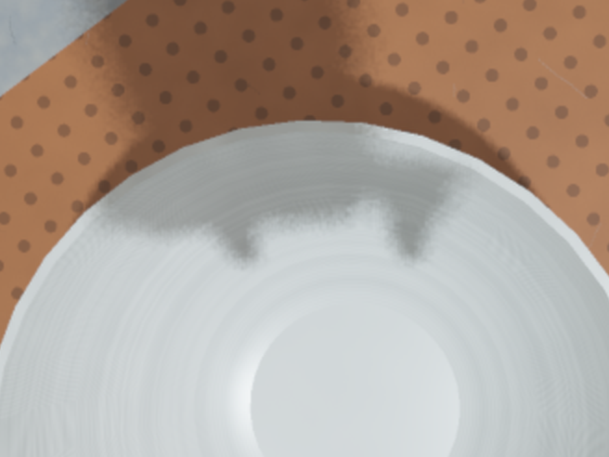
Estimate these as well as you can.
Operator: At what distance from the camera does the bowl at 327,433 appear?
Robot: roughly 28.3 cm
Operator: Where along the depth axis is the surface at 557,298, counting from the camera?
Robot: roughly 23.1 cm
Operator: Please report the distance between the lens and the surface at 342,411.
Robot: roughly 28.2 cm
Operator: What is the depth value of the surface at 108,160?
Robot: roughly 30.3 cm
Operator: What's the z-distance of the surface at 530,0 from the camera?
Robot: roughly 27.0 cm
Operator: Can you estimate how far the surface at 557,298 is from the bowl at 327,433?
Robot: roughly 10.3 cm
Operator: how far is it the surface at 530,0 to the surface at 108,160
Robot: roughly 16.7 cm
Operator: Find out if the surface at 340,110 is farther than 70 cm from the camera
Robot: nope
